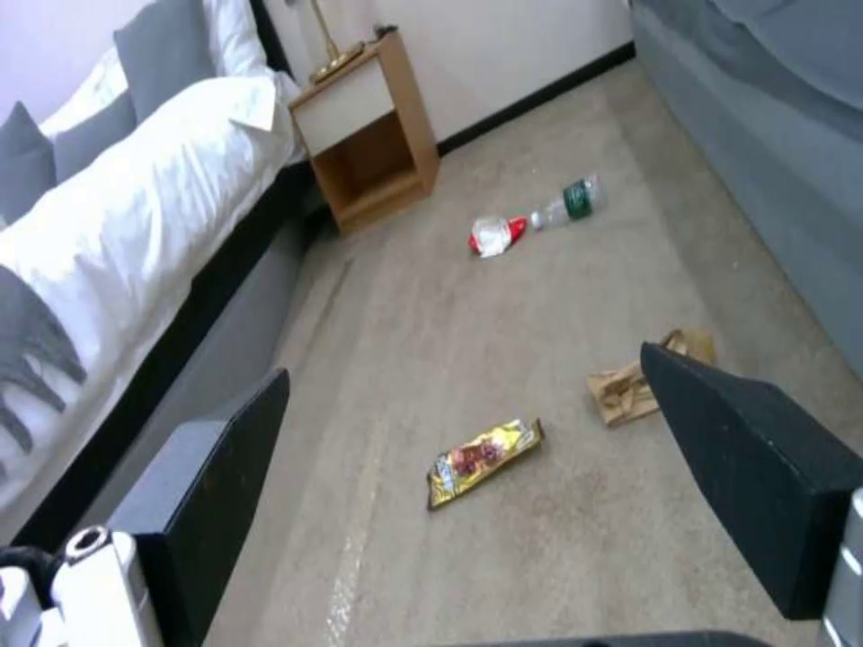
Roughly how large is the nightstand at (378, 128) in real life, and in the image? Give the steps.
True size: about 47.8 cm
Edge pixels: (309, 156), (424, 110)
Size in pixels = sqrt((424 - 309)^2 + (156 - 110)^2) = 124 px
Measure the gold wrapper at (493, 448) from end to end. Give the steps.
True size: about 20.1 cm
Edge pixels: (429, 487), (539, 421)
Size in pixels = sqrt((539 - 429)^2 + (487 - 421)^2) = 128 px
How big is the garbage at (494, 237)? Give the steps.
True size: about 13.3 cm
Edge pixels: (469, 237), (519, 237)
Size in pixels = 519 - 469 = 50 px
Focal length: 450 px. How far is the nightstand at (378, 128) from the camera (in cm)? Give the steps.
Distance from the camera = focal length * true size / size in pixels = 450 * 47.8 / 124 = 173.5 cm
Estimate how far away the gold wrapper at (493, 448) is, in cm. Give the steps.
Distance from the camera = focal length * true size / size in pixels = 450 * 20.1 / 128 = 70.7 cm
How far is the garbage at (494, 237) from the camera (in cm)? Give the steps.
Distance from the camera = focal length * true size / size in pixels = 450 * 13.3 / 50 = 119.7 cm
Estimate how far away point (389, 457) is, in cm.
85.3
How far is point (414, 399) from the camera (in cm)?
93.4
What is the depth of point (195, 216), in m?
1.150
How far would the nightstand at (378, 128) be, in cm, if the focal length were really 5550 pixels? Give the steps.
Distance from the camera = focal length * true size / size in pixels = 5550 * 47.8 / 124 = 2139.4 cm
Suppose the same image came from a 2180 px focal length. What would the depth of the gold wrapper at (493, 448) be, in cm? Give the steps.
Distance from the camera = focal length * true size / size in pixels = 2180 * 20.1 / 128 = 342.3 cm
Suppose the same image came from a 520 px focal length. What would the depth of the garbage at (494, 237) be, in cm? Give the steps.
Distance from the camera = focal length * true size / size in pixels = 520 * 13.3 / 50 = 138.3 cm
